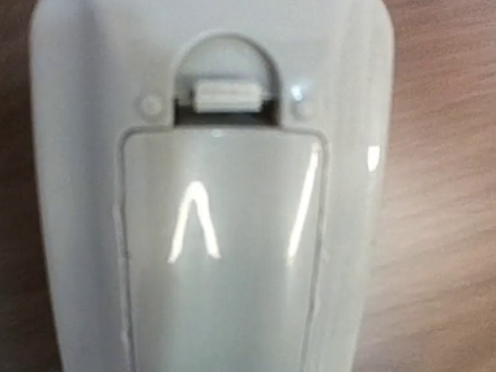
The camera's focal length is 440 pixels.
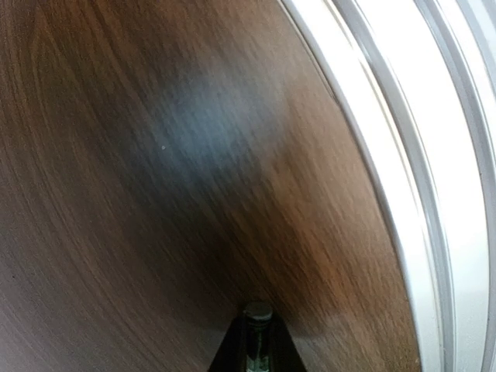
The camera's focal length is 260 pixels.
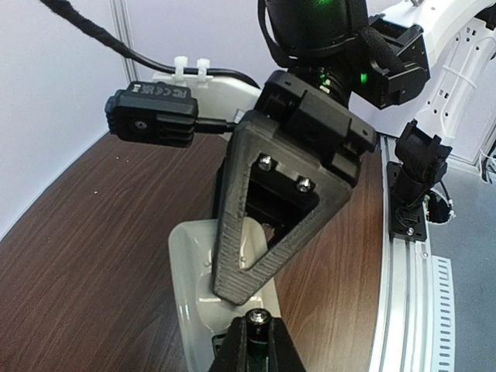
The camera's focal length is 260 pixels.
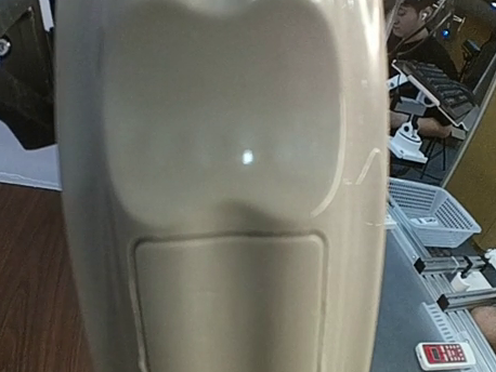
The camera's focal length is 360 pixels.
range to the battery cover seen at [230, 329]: 56mm
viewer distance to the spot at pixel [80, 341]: 432mm
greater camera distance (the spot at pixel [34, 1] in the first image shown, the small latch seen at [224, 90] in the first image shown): the spot at pixel [34, 1] in the first image shown
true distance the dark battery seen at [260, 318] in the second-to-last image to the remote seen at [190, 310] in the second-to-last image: 34mm
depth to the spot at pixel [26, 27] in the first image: 86mm
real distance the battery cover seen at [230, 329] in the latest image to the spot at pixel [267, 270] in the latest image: 11mm
